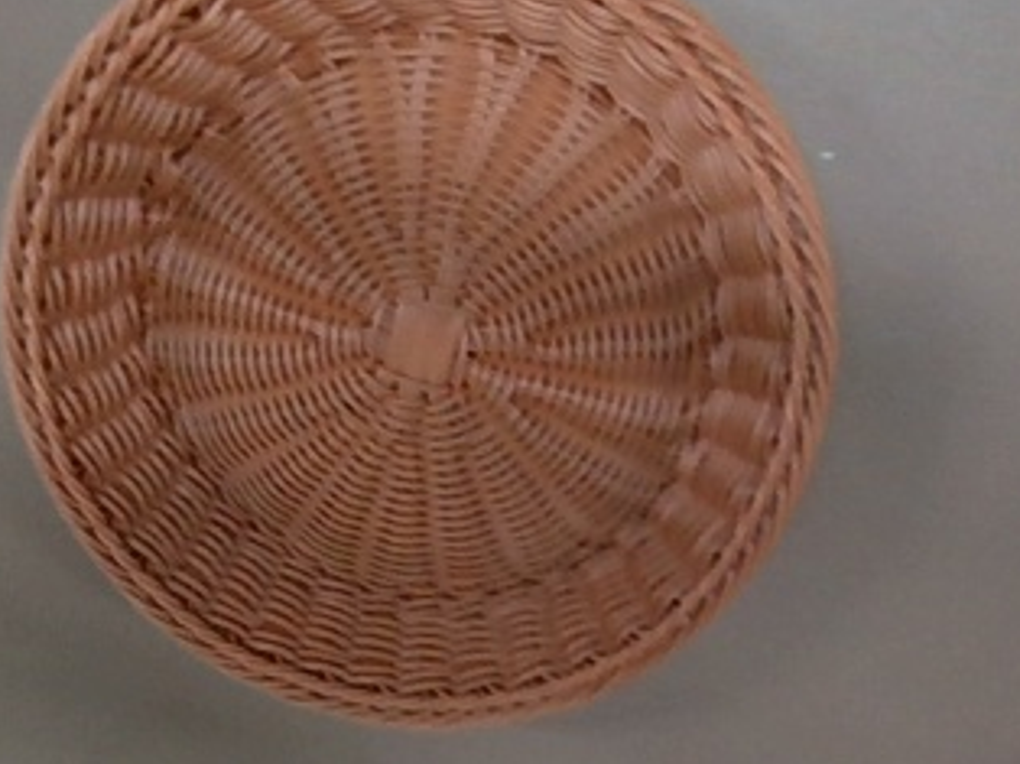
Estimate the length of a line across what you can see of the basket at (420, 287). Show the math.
Physical size ≈ 29.0 cm
Edges: (1, 308), (833, 308)
Size in pixels = 833 - 1 = 832 px
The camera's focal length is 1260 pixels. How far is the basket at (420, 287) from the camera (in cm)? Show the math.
Depth = focal length * physical size / size in pixels = 1260 * 29.0 / 832 = 43.9 cm
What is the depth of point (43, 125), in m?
0.42
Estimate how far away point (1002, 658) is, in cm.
52.3
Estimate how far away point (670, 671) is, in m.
0.54
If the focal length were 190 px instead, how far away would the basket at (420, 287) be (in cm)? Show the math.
Depth = focal length * physical size / size in pixels = 190 * 29.0 / 832 = 6.6 cm
